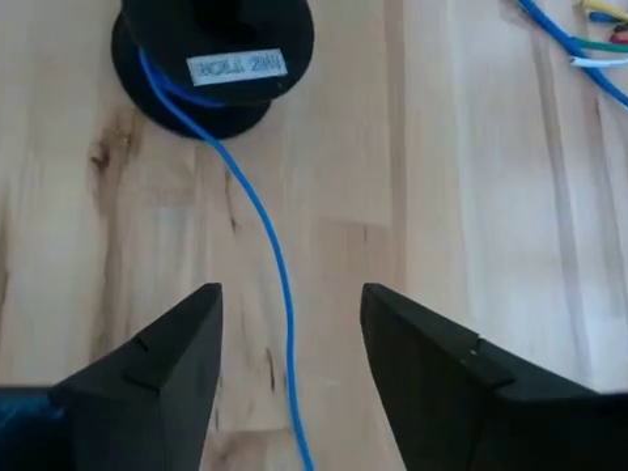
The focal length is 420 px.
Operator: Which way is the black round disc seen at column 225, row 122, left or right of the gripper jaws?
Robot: left
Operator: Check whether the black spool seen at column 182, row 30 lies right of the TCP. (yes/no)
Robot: no
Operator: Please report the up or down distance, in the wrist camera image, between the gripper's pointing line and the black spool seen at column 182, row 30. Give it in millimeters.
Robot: 69 mm up
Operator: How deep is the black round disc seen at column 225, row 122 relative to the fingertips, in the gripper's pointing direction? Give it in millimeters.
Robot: approx. 77 mm
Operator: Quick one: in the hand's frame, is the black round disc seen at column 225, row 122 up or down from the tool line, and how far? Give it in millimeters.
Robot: 38 mm up
